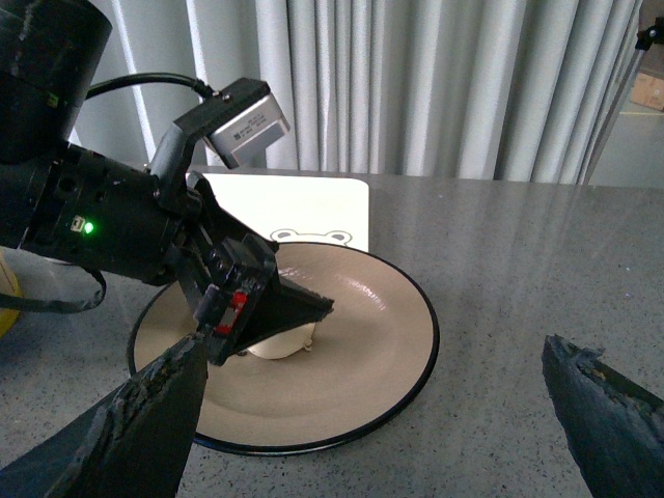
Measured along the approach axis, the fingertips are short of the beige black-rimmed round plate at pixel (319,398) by 11.9 centimeters.
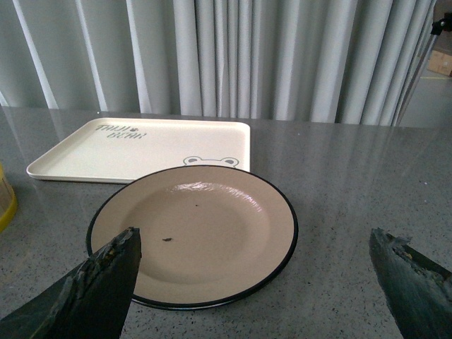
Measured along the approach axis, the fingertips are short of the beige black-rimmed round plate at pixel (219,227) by 18.8 centimeters.
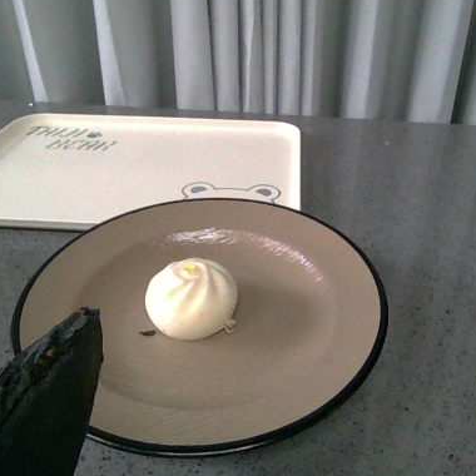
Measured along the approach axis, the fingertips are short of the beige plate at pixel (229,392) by 11.7 centimeters.
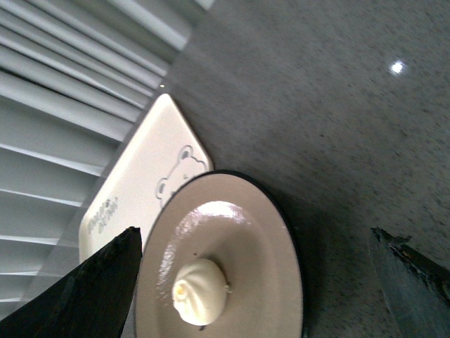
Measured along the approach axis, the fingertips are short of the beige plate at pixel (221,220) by 13.7 centimeters.
